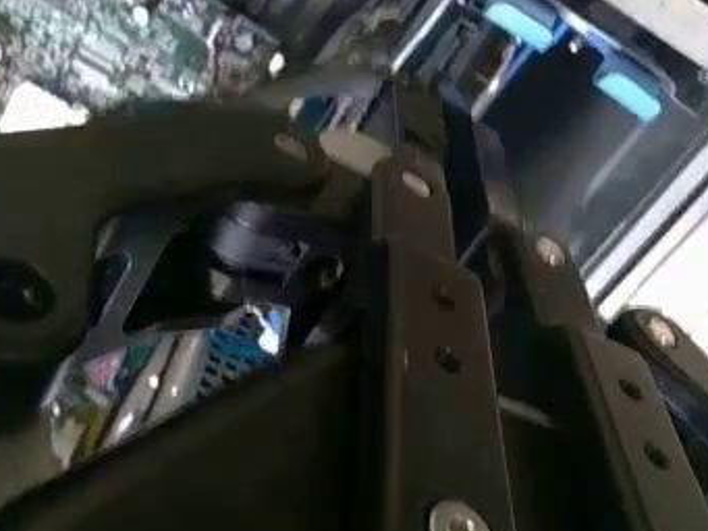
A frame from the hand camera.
1. how much behind point 135,488 is point 613,131
approx. 17.0 cm
2. how much behind point 279,424 is point 387,162
approx. 4.8 cm
3. how much behind point 611,405 is point 275,28
approx. 24.3 cm
4. quick q: point 208,339 under 70 cm from the cam?
yes
5. Say how far point 613,131 is from point 275,28.
approx. 15.6 cm
